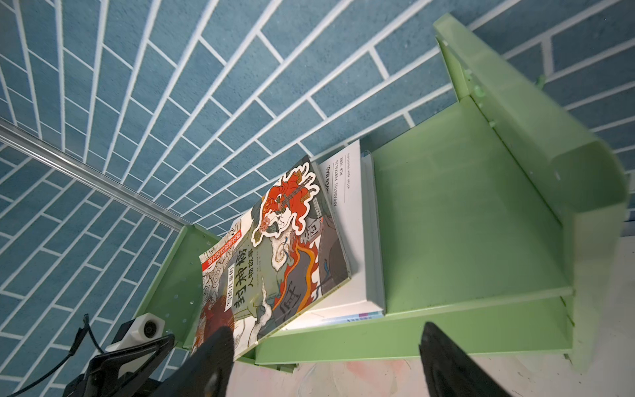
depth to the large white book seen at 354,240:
19.2 cm.
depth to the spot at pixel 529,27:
19.4 cm.
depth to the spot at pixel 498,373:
31.5 cm.
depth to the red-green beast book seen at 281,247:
24.7 cm.
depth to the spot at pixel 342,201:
22.6 cm.
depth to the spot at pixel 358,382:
42.6 cm.
